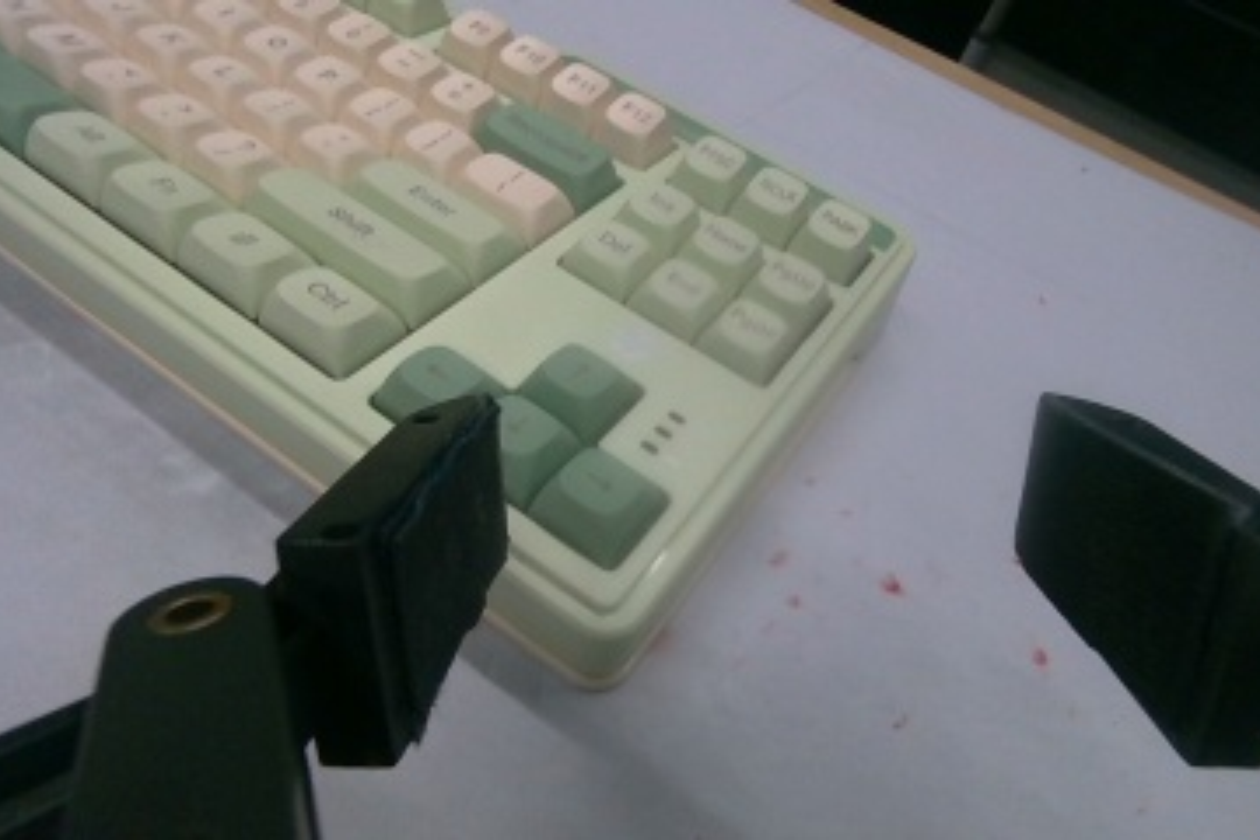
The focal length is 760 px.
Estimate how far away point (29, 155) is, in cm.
16.3
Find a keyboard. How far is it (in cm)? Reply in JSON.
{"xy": [386, 218], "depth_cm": 17.2}
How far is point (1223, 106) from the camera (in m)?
1.361
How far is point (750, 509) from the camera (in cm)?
18.0
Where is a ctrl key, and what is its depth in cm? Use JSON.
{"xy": [323, 316], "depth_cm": 14.6}
